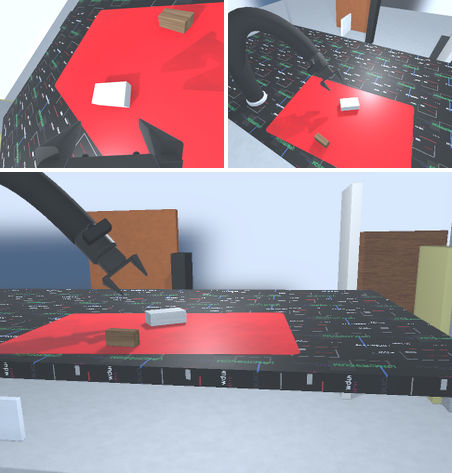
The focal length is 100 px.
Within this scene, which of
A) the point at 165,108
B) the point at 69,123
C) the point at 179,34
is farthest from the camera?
the point at 69,123

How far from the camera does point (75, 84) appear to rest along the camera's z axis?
0.340 metres

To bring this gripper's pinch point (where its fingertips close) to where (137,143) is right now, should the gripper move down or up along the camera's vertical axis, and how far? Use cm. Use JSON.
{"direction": "down", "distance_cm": 6.0}

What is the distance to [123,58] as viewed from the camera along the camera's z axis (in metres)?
0.262

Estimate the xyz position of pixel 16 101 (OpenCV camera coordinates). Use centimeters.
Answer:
(-59.9, 11.2, 60.9)

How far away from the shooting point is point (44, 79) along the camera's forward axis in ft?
1.624

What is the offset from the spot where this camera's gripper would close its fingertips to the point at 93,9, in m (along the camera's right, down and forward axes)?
(-0.085, -0.395, 0.324)

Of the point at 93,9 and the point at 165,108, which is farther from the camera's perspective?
the point at 93,9

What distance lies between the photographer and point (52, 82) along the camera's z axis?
1.438 feet

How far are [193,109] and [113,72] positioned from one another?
18.2cm

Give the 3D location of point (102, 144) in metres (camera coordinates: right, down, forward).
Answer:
(-0.022, 0.135, 0.217)

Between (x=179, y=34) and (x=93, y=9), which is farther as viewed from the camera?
(x=93, y=9)

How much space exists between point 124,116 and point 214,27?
0.235 m

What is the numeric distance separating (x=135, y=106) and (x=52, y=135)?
0.296 m

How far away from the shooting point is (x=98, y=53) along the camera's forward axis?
12.87 inches

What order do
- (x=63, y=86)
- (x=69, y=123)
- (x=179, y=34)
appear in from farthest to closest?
1. (x=63, y=86)
2. (x=69, y=123)
3. (x=179, y=34)

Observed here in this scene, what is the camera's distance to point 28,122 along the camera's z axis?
0.441 meters

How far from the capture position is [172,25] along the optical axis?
7.89 inches

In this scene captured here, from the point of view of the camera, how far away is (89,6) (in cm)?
48.5

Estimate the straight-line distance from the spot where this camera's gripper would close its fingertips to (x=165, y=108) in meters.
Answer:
0.111

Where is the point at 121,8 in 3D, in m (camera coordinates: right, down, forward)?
(0.034, -0.260, 0.336)

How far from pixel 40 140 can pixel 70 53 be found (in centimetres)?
35.9

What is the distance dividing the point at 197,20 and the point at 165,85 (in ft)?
0.475

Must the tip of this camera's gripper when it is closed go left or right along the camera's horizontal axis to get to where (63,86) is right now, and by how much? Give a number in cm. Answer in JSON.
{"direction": "left", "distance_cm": 18.7}

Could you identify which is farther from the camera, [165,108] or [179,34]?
[179,34]

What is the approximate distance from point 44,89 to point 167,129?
50.8 centimetres

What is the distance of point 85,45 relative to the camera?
15.16 inches
